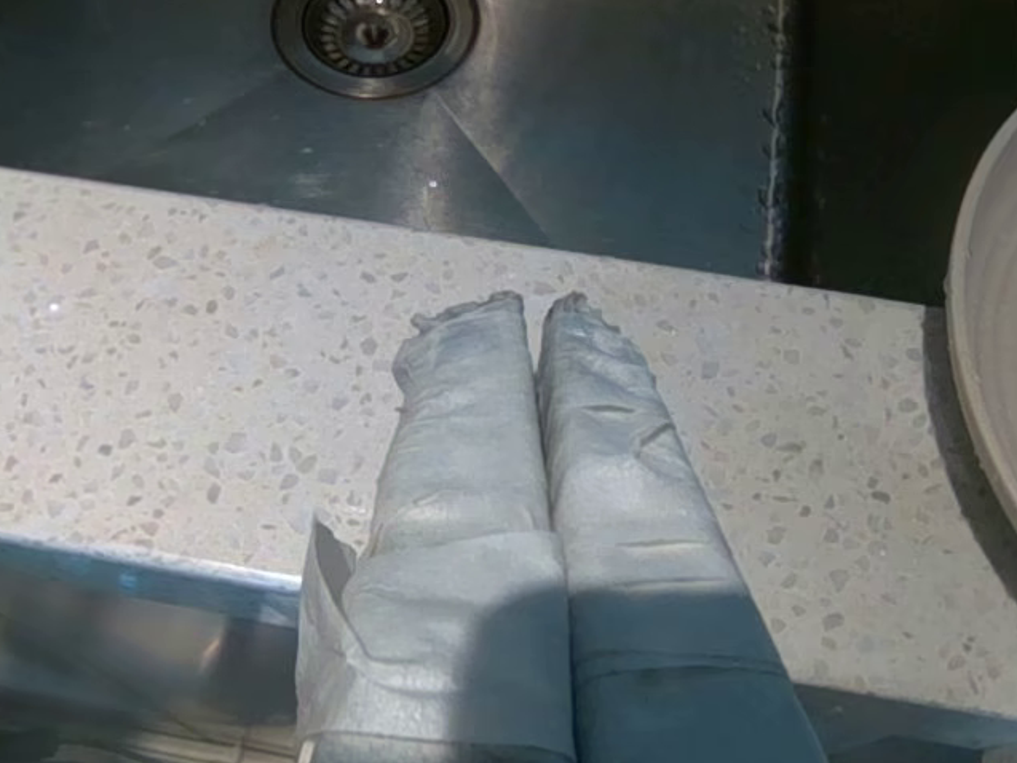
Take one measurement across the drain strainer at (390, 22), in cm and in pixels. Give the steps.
Actual span: about 11.7 cm
Edge pixels: (273, 22), (474, 22)
Span in the image = 474 - 273 = 201 px
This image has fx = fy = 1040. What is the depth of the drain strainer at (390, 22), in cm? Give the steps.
Depth = focal length * actual span / span in the image = 1040 * 11.7 / 201 = 60.5 cm
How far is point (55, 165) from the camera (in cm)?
56.1
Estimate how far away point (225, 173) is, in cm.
55.8
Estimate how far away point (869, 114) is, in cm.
45.4
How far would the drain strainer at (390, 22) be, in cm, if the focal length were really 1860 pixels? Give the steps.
Depth = focal length * actual span / span in the image = 1860 * 11.7 / 201 = 108.3 cm
